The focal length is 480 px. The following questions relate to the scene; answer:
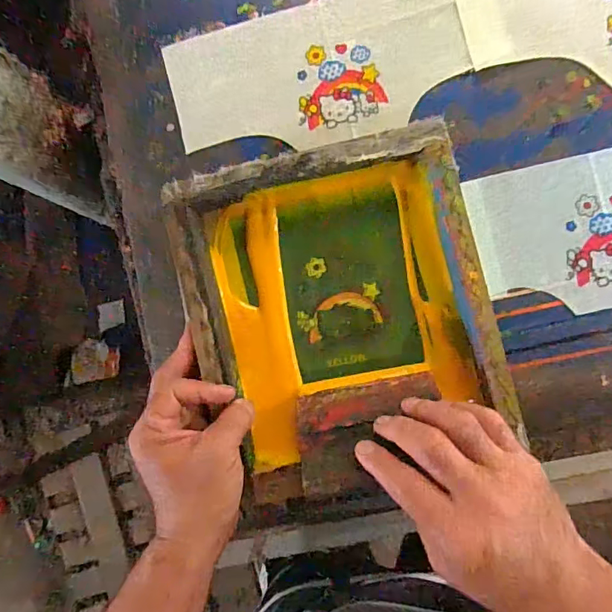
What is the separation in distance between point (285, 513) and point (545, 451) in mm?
229

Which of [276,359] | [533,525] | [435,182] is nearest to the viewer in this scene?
[533,525]

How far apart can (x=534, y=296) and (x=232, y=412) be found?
0.903ft

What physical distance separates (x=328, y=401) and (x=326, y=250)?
134mm

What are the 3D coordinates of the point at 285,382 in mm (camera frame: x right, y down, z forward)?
(-18, 69, 432)

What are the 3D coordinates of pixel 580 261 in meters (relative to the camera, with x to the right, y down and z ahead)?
(0.238, -0.039, 0.418)

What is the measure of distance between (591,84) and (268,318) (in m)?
0.350

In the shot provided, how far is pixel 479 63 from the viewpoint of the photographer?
43.1cm

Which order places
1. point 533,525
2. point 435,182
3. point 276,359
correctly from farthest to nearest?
point 276,359
point 435,182
point 533,525

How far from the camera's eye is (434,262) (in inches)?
16.79

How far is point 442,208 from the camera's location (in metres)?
0.396

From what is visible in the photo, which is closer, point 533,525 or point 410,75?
point 533,525

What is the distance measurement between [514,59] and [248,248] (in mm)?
290

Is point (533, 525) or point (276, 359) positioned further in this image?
point (276, 359)

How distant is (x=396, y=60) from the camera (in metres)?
0.441

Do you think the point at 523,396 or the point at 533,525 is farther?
the point at 523,396

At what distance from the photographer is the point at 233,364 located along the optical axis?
432 millimetres

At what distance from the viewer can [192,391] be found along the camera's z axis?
381 mm

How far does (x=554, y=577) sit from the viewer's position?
298mm

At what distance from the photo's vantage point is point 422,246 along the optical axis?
42.8 centimetres

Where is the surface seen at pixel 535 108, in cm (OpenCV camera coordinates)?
(20.1, -17.4, 42.5)

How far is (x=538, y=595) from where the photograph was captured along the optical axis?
0.974ft

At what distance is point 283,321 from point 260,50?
0.256 metres
